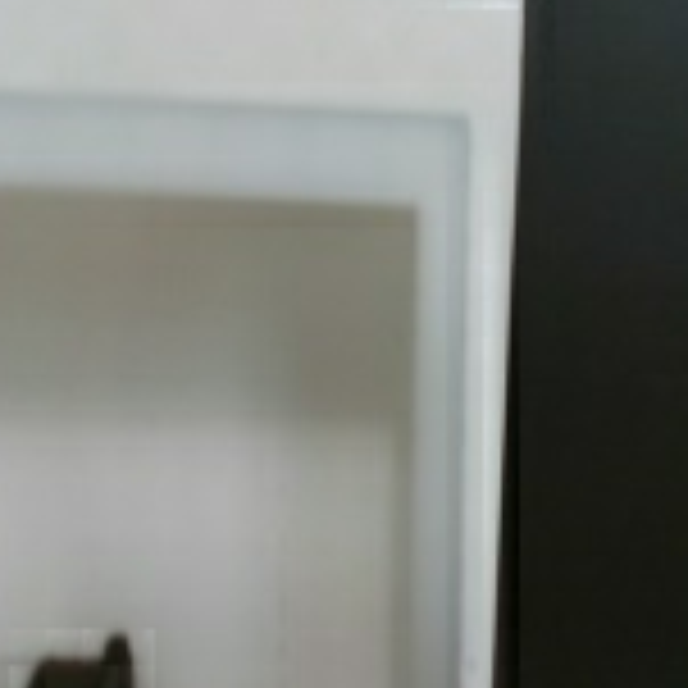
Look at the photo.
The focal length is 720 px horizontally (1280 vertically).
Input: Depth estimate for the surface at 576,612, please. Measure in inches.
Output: ~7.2 inches
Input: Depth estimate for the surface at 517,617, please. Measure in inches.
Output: ~7.2 inches
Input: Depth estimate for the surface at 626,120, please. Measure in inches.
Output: ~6.9 inches
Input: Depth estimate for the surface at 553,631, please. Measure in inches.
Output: ~7.2 inches
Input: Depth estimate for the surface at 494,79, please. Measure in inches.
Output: ~5.8 inches
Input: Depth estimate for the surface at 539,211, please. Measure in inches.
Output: ~6.9 inches
